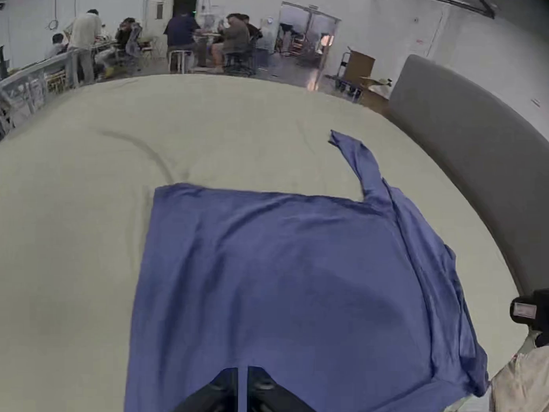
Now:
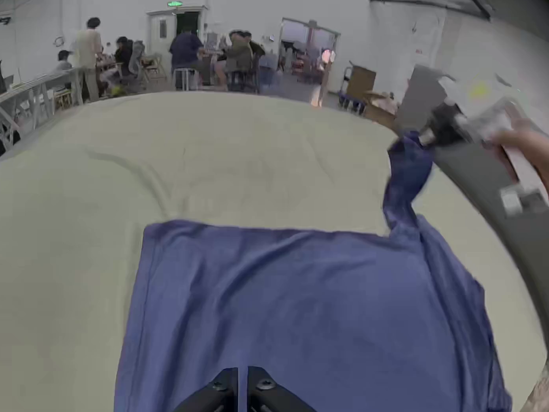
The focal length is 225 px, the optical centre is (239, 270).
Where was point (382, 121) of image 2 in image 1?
[376, 105]
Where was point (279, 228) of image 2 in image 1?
[265, 191]
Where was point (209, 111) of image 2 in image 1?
[206, 93]
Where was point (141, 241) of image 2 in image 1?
[152, 199]
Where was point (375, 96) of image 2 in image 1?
[372, 82]
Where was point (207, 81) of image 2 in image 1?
[203, 62]
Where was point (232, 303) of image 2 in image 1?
[226, 244]
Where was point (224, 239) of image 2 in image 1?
[220, 198]
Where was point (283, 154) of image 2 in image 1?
[273, 132]
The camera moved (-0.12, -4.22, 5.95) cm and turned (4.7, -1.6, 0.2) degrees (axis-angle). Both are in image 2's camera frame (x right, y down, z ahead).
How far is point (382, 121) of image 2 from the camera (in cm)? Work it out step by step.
Match in image 1: (376, 105)
Lens distortion: too large to triangulate
Depth ≈ 311.4 cm
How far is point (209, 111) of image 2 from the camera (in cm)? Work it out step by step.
Match in image 1: (206, 93)
Lens distortion: too large to triangulate
Depth ≈ 61.9 cm
